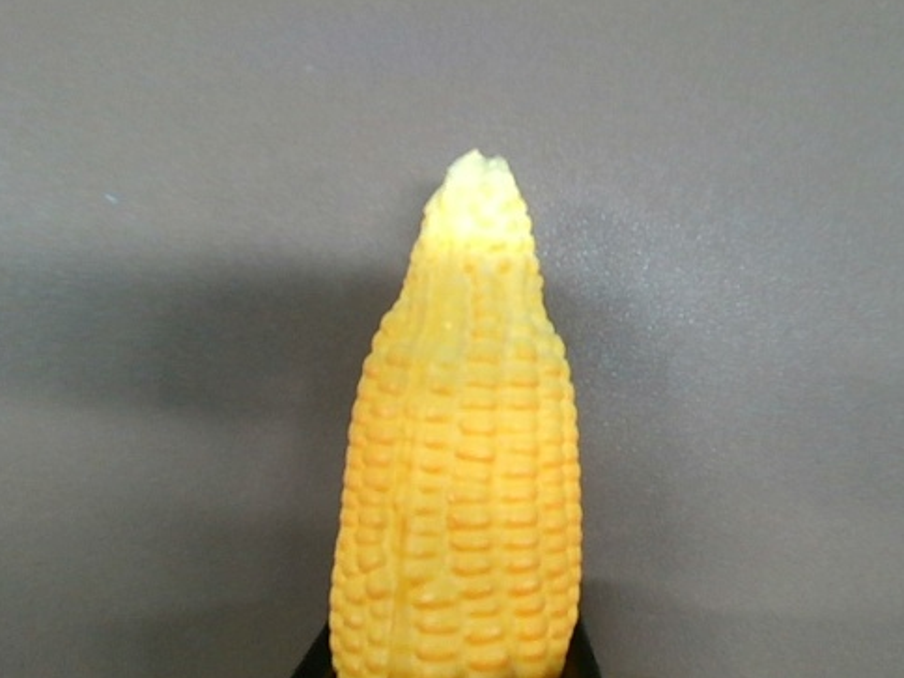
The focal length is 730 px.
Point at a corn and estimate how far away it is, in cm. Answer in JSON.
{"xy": [456, 553], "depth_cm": 11.5}
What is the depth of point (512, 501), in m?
0.117
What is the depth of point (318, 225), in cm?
15.6
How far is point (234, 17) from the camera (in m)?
0.152
